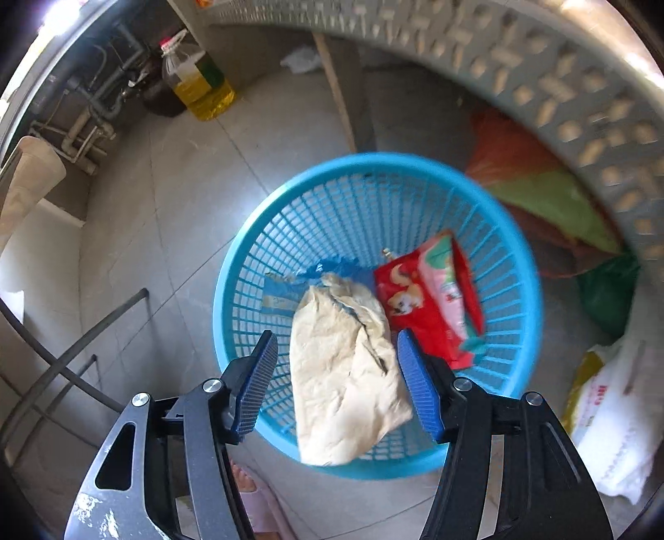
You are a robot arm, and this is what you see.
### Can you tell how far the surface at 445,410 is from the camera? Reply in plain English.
Roughly 2.5 in from the viewpoint.

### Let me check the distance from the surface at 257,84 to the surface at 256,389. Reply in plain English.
About 36.4 in apart.

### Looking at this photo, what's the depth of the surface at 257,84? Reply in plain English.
Around 26.0 in.

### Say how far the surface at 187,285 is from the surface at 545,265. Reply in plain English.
Around 26.4 in, point to point.

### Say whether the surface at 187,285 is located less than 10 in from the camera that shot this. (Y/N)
N

